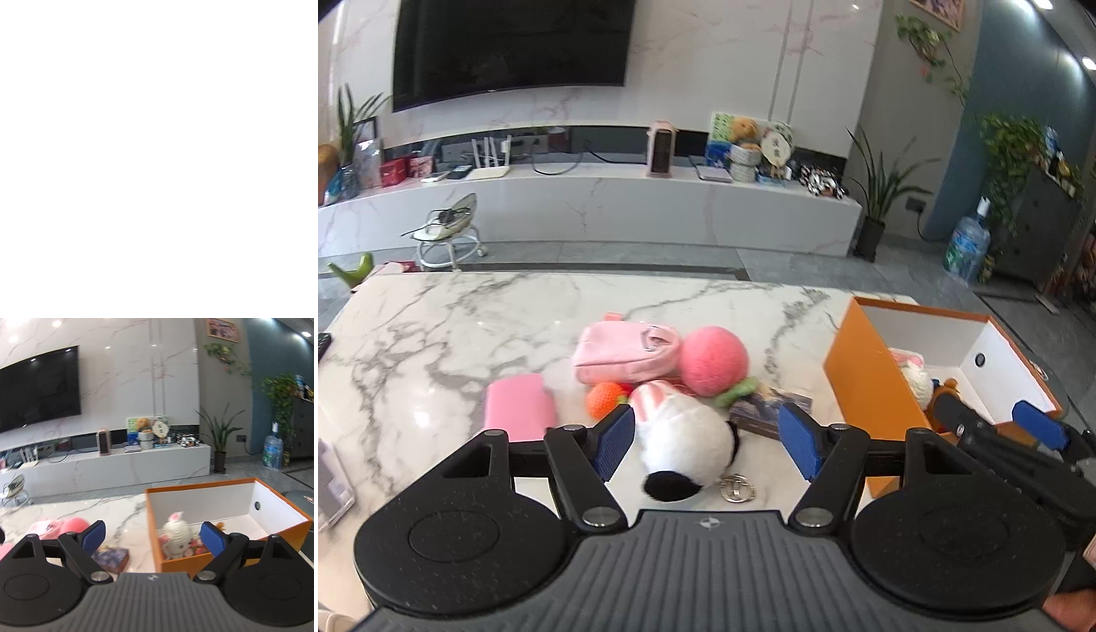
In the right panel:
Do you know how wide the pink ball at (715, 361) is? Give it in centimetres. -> Somewhere near 7.7cm.
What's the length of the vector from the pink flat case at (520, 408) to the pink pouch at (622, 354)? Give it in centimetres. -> Straight line: 12.7cm.
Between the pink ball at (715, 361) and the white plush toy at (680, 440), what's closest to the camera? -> The white plush toy is closer to the camera.
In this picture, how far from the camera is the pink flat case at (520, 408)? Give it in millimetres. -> Close to 336mm.
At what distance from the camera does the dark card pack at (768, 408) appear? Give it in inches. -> 15.4in from the camera.
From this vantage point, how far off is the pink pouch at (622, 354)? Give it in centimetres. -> Looks like 38.7cm.
